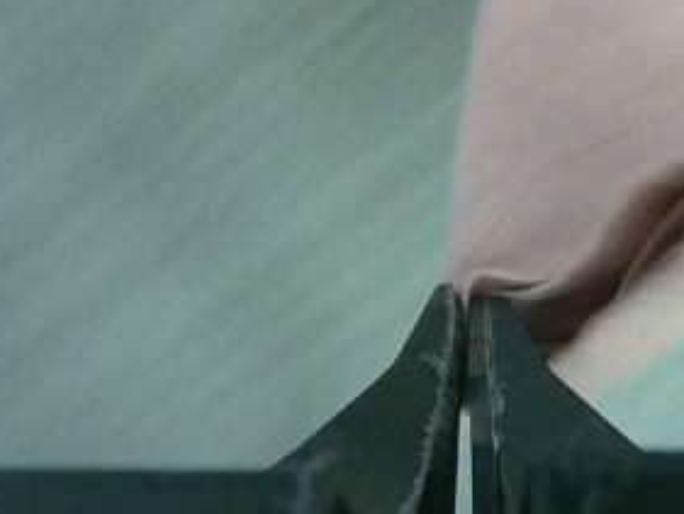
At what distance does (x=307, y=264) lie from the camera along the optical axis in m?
0.377

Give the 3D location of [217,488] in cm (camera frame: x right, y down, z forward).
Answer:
(-0.4, 0.8, 3.5)

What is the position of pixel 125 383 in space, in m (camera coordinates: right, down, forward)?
(-0.088, 0.051, 0.417)

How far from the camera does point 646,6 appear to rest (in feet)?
0.939

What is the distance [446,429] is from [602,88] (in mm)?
223

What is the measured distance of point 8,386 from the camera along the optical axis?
17.04 inches

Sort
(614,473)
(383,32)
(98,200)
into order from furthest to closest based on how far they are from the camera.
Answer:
(98,200) > (383,32) > (614,473)

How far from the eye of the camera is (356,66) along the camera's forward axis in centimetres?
34.8

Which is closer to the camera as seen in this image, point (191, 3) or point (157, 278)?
point (191, 3)

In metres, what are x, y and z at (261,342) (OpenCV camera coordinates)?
(-0.031, 0.033, 0.393)

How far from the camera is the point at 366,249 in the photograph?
36.9 cm

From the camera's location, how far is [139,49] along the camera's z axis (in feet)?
1.211

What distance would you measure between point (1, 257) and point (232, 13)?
14.4 cm

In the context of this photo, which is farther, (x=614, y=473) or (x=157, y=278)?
(x=157, y=278)

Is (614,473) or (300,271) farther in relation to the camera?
(300,271)

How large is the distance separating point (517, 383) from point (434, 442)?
0.057 feet

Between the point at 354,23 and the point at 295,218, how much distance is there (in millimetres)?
78

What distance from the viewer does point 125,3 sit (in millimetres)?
365

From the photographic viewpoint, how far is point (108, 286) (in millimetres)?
404

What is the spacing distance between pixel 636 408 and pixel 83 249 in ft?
0.744

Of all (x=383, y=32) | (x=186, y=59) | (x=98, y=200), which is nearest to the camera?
(x=383, y=32)

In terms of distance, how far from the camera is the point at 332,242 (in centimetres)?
37.2

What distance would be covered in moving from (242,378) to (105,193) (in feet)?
0.298
